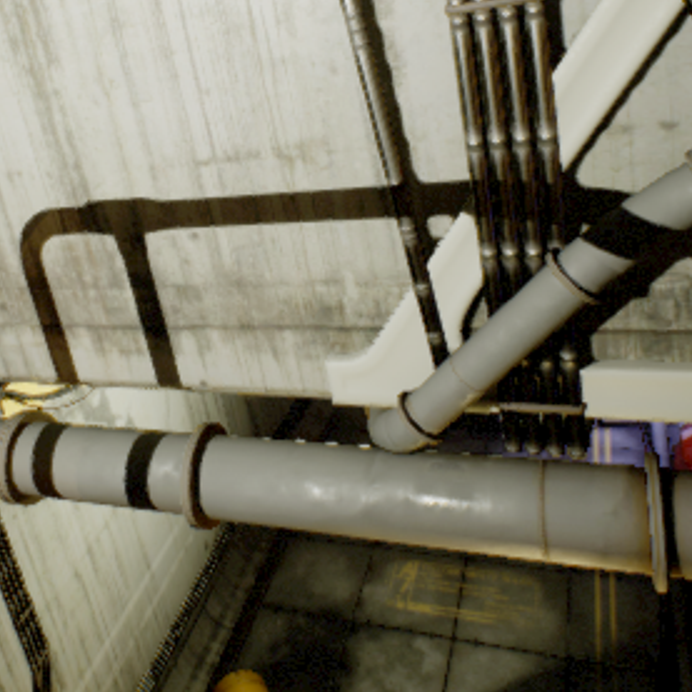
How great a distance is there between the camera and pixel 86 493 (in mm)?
5380

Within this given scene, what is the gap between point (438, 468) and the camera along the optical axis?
15.5 ft

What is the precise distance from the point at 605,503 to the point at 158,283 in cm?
277

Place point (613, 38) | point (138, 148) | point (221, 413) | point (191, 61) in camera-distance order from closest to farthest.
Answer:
1. point (613, 38)
2. point (191, 61)
3. point (138, 148)
4. point (221, 413)

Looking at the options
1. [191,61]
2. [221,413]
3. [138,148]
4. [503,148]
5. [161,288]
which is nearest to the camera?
[503,148]

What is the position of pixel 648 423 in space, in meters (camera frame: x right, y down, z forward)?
(5.39, 1.20, 16.21)

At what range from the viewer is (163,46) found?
4158 millimetres

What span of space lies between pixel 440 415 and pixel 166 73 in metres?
2.40

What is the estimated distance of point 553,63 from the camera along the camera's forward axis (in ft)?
12.3

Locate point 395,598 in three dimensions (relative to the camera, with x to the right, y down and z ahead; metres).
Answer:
(0.64, 3.69, 13.49)

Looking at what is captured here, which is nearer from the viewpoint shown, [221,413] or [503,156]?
[503,156]

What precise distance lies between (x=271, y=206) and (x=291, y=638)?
9921 millimetres

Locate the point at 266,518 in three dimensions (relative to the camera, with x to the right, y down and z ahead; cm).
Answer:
(-51, 97, 501)

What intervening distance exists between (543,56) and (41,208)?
3238 millimetres

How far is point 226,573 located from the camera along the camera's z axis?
13898 mm

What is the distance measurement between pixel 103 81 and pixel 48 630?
7297 mm

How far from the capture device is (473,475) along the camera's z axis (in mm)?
4634

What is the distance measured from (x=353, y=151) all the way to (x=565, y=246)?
116 centimetres

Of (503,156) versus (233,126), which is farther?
(233,126)

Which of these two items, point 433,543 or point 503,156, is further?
point 433,543

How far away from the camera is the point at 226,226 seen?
469cm

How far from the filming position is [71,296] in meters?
5.31

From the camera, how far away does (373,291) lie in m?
4.67
